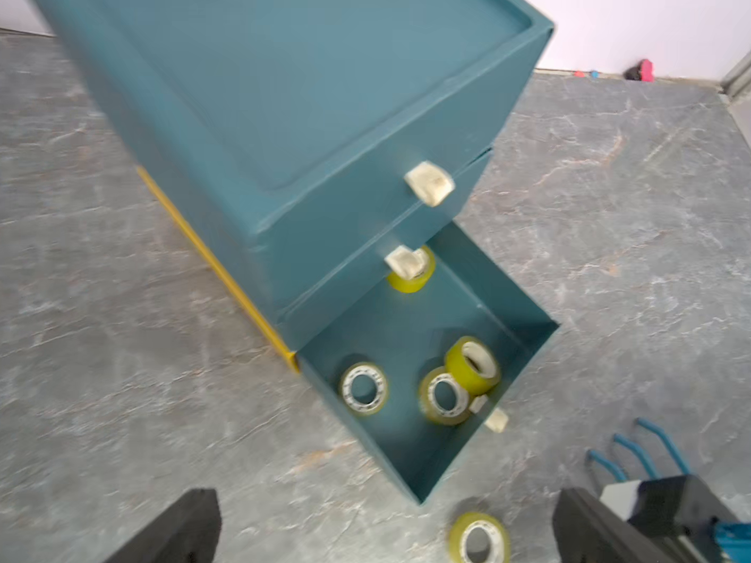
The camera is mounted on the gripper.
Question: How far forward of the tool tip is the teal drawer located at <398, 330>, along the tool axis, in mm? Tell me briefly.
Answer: The teal drawer located at <398, 330>: 238 millimetres.

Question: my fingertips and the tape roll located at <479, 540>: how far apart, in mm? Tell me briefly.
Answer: 252 millimetres.

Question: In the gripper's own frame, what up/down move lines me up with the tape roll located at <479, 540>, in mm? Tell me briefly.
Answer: Shift 207 millimetres down.

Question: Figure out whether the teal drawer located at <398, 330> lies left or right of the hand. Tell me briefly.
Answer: The teal drawer located at <398, 330>? right.

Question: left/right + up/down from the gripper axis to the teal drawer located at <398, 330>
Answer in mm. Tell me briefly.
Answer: Move 18 millimetres right and 90 millimetres down.

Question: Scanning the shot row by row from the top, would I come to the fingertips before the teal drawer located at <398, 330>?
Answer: No.

